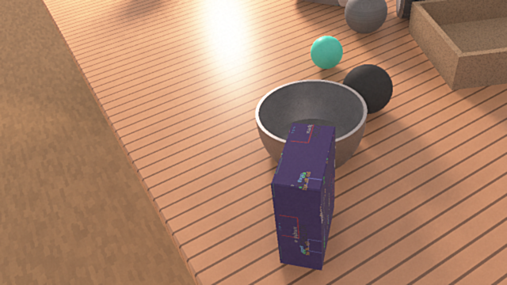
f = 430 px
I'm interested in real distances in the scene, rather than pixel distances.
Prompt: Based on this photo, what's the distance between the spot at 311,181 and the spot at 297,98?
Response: Approximately 0.193 meters

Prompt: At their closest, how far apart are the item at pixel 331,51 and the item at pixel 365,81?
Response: Approximately 0.055 meters

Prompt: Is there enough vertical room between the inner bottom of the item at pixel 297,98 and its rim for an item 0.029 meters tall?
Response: Yes

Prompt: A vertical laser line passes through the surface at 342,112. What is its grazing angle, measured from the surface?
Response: Approximately 16 deg

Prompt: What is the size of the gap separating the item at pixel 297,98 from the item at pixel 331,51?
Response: Approximately 0.082 meters

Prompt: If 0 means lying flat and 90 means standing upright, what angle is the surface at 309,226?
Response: Approximately 90 deg

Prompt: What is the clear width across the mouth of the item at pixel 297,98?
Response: Approximately 0.098 meters

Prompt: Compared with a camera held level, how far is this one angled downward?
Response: Approximately 40 deg

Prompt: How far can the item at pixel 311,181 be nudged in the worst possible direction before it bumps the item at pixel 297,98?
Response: Approximately 0.024 meters

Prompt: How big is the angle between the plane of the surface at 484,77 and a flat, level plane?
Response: Approximately 90 deg

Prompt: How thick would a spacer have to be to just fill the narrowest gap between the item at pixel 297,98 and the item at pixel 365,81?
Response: Approximately 0.006 meters

